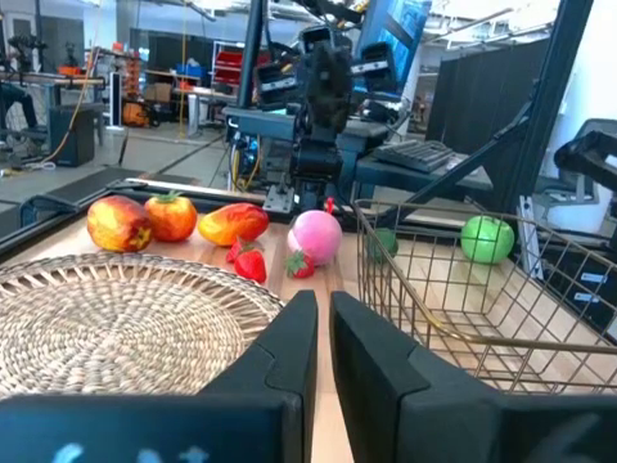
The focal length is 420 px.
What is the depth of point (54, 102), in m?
3.713
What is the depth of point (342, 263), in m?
0.477
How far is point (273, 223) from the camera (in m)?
0.565
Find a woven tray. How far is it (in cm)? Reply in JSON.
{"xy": [90, 323], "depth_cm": 33.2}
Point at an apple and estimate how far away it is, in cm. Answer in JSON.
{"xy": [486, 233], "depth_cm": 51.0}
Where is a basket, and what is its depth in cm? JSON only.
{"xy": [530, 320], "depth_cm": 41.2}
